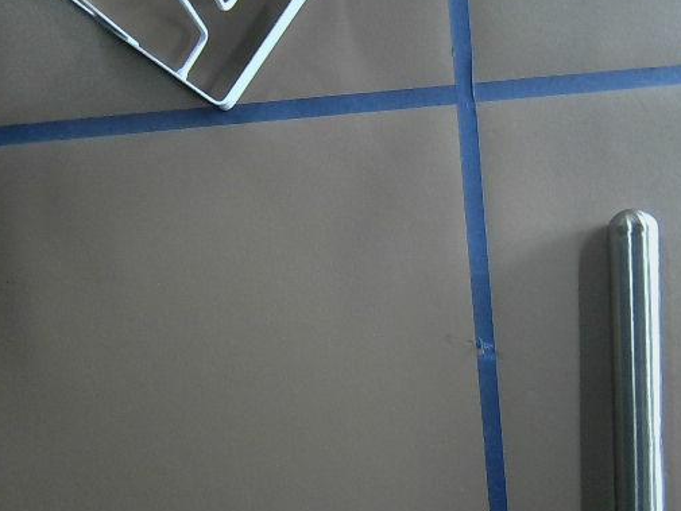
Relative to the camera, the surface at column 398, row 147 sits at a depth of 12.7 inches.
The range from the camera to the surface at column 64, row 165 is 12.9 inches.
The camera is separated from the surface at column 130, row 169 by 12.9 inches.
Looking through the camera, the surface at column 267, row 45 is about 12.7 inches away.
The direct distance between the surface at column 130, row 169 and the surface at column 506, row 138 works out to 7.6 inches.
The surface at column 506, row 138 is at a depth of 12.7 inches.
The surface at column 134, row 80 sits 12.8 inches from the camera.
